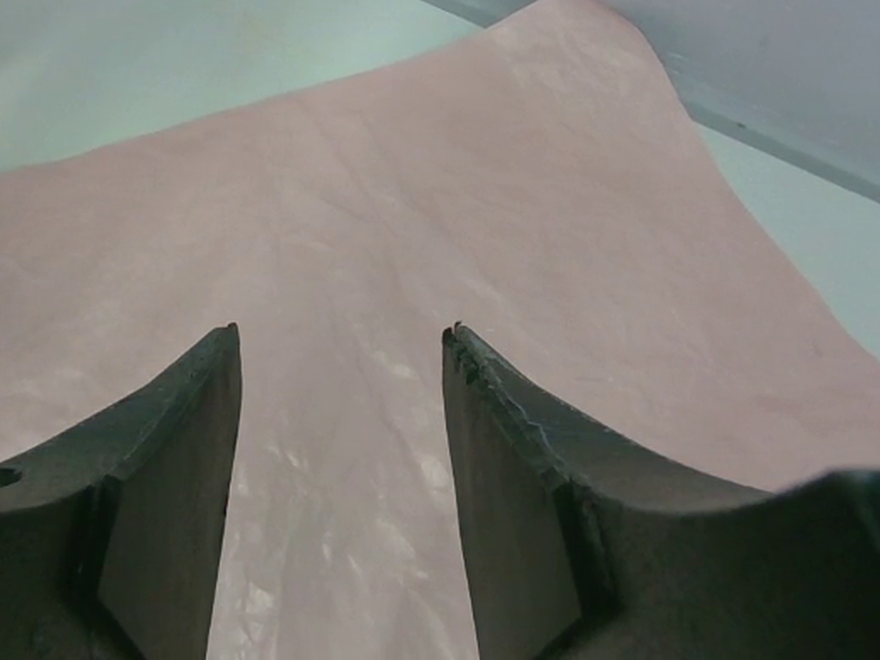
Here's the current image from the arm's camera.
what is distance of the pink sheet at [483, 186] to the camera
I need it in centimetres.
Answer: 44.0 cm
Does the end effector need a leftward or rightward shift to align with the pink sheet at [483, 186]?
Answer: Right
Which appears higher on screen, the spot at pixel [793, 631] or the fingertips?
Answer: The fingertips
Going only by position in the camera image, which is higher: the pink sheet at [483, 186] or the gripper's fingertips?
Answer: The pink sheet at [483, 186]
